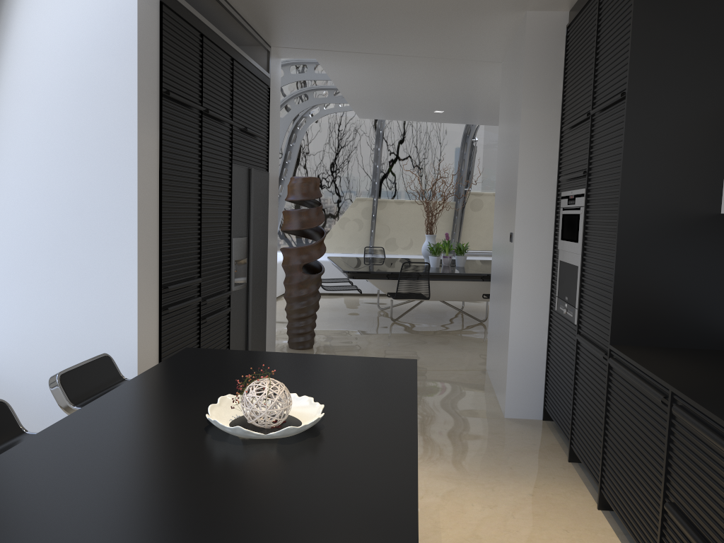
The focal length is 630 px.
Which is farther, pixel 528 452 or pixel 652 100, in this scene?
pixel 528 452

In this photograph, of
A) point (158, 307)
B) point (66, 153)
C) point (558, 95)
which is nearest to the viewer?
point (66, 153)

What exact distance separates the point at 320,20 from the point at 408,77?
2.02m

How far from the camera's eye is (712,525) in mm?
2030

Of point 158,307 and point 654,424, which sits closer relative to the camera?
point 654,424

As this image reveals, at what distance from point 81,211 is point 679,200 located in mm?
2975

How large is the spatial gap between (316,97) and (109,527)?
9.09m

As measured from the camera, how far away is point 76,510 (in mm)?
1251

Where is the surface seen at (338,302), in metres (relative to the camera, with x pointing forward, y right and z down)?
(10.23, -0.39, 0.51)

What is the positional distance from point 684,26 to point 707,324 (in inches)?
56.3

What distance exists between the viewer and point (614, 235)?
3.14 m

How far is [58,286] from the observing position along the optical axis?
128 inches

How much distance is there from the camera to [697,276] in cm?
305

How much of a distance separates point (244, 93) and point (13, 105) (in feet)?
6.32

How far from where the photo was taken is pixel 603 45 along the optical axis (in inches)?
136

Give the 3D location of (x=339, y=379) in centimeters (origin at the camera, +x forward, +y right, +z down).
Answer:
(230, -8, 40)

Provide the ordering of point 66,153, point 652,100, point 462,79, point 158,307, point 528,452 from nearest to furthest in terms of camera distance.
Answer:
1. point 652,100
2. point 66,153
3. point 158,307
4. point 528,452
5. point 462,79

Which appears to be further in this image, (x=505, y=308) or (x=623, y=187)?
(x=505, y=308)

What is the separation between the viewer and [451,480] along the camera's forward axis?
3.49m

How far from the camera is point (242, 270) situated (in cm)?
502

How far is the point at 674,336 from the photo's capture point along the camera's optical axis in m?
3.08

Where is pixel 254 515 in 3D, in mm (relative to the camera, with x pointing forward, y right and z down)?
(1254, -216, 487)

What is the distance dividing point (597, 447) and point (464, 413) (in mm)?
1517
